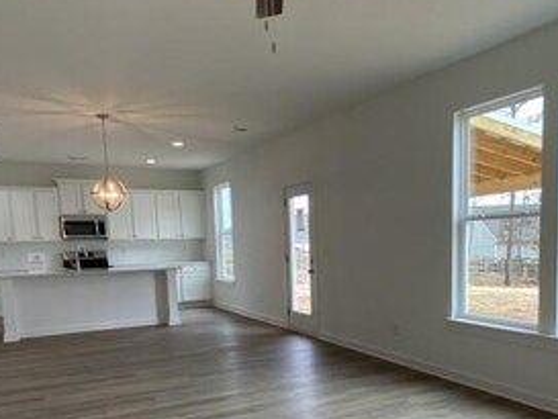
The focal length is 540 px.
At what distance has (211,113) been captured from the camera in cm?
634

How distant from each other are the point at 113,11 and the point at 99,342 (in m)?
4.60

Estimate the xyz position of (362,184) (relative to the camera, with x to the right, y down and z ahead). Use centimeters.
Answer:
(93, -22, 589)

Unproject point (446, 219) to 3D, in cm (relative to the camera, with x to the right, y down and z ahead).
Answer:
(149, 12, 471)

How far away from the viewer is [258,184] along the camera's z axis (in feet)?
27.3

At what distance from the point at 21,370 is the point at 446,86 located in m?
4.96

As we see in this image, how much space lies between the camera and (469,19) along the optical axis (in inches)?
150

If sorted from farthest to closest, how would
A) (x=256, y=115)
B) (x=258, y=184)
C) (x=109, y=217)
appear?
(x=109, y=217)
(x=258, y=184)
(x=256, y=115)

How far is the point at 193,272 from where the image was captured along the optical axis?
10402 millimetres

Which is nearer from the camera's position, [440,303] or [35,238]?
[440,303]

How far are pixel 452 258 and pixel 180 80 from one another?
2.89m

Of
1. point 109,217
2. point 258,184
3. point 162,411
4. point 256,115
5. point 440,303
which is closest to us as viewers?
point 162,411

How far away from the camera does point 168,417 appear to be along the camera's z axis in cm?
381

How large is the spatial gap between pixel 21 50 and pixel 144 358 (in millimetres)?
3217

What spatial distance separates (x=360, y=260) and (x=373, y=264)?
0.77ft

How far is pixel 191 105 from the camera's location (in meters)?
5.95

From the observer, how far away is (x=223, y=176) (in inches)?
381

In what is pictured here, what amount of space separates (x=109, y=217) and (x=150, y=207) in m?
0.74

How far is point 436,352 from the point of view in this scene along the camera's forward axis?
4.71 meters

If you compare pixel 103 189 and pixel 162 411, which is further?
pixel 103 189

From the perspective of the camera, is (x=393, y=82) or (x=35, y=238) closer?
(x=393, y=82)

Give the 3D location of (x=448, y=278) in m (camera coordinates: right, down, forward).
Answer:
(1.52, 0.64, 4.64)

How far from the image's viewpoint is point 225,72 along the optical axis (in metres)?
4.91
